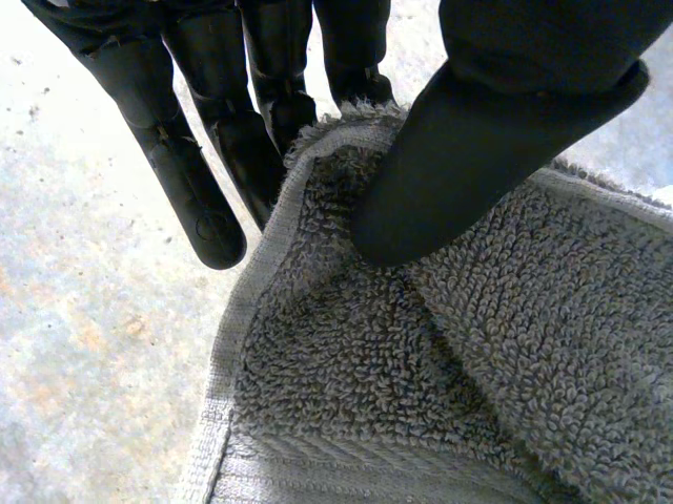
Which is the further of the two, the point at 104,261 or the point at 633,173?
the point at 633,173

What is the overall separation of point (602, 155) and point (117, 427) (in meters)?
1.06

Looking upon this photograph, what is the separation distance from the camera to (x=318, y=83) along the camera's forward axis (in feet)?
2.47

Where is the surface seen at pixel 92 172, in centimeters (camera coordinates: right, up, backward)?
(-38.0, 12.8, -63.4)

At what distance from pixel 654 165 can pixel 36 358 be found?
1.25 m

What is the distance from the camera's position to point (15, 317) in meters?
0.57

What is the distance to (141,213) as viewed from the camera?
641 mm

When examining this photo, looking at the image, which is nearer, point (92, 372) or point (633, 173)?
point (92, 372)

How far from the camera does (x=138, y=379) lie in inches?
23.52

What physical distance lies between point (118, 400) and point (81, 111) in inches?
17.68

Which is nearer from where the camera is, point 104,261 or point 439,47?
point 104,261

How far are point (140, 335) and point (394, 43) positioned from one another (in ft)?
2.34

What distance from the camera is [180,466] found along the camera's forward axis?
0.59 metres

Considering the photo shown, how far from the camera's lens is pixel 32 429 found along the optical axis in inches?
21.86

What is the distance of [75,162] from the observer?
630 mm

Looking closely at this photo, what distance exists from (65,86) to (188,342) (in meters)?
0.45

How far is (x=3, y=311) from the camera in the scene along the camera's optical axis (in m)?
0.57

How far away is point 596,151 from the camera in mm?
902

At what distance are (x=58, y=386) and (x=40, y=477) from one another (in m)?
0.12

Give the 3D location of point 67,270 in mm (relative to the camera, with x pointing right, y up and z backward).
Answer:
(-396, -22, -601)

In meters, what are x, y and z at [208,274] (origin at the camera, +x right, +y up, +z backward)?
(-0.203, -0.030, -0.650)
